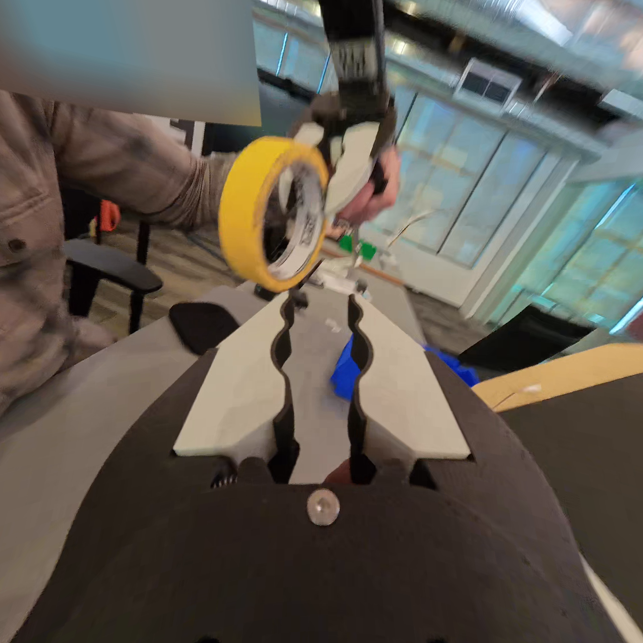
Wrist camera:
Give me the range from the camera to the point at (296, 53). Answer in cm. Its depth is about 414 centimeters.
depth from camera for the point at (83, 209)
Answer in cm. 136 centimeters or so.
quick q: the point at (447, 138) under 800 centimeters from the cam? Yes
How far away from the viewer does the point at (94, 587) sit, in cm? The depth is 4 centimeters.
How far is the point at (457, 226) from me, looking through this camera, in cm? Depth: 478 centimeters.
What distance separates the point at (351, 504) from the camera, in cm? Around 5 centimeters.
